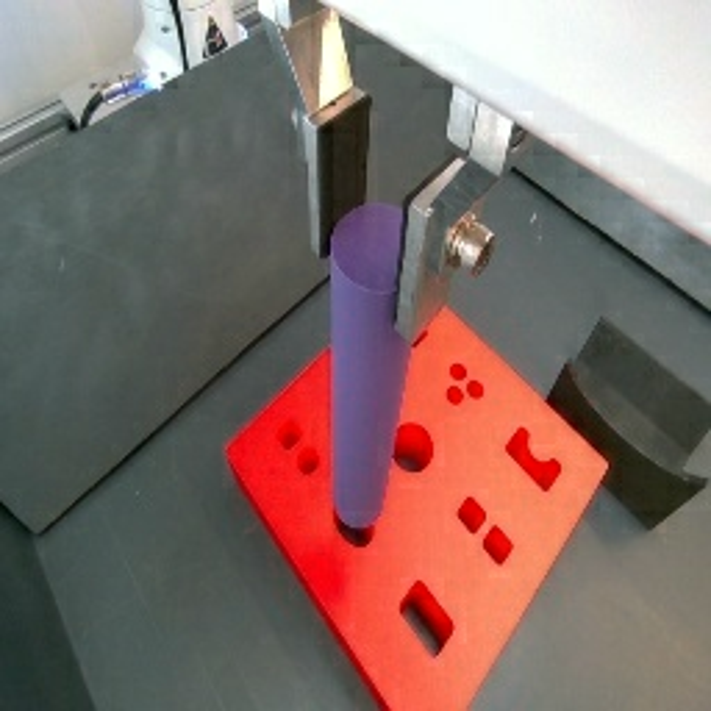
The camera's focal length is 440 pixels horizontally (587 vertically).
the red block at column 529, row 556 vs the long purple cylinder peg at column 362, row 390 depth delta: 0.146 m
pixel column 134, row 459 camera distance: 0.415 m
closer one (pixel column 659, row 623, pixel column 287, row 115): pixel column 659, row 623
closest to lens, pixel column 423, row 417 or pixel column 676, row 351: pixel column 423, row 417
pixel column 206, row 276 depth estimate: 0.440 m
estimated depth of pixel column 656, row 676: 0.334 m
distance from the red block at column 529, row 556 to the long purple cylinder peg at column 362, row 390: 0.221 m
